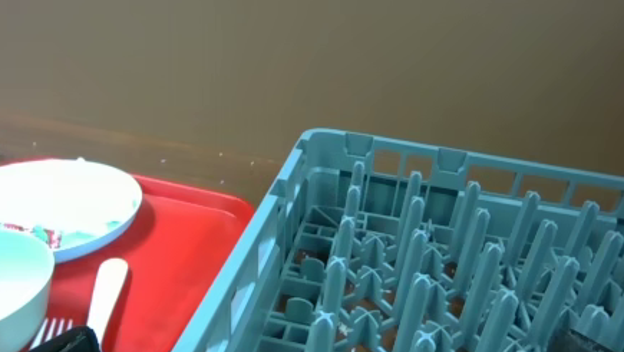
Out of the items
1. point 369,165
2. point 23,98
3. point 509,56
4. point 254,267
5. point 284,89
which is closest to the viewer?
point 254,267

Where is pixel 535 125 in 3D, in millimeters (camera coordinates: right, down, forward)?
(276, -62, 565)

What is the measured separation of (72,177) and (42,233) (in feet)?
0.372

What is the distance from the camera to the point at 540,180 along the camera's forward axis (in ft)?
1.510

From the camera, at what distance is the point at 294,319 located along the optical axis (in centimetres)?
34.4

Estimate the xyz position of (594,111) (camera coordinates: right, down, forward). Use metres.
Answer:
(0.339, -0.077, 0.546)

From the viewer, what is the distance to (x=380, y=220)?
0.478m

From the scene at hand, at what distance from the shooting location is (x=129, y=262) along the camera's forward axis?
40.4cm

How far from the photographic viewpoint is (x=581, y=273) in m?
0.420

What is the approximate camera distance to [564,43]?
523mm

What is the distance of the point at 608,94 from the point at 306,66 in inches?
14.26

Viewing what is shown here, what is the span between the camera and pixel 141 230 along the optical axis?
44.8 centimetres

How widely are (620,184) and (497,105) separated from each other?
0.558 ft

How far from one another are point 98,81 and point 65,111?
7.6 cm

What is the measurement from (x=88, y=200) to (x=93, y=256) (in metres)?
0.099

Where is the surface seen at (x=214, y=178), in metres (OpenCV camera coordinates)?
(-0.117, 0.004, 0.567)

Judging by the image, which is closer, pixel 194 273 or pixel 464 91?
pixel 194 273

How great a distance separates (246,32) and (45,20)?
0.908 ft

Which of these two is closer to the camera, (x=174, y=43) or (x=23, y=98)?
(x=174, y=43)

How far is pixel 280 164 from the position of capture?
62.8 cm

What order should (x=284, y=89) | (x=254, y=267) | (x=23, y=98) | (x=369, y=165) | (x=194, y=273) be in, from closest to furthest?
(x=254, y=267)
(x=194, y=273)
(x=369, y=165)
(x=284, y=89)
(x=23, y=98)

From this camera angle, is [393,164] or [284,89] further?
[284,89]

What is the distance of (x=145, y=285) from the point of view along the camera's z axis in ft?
1.244
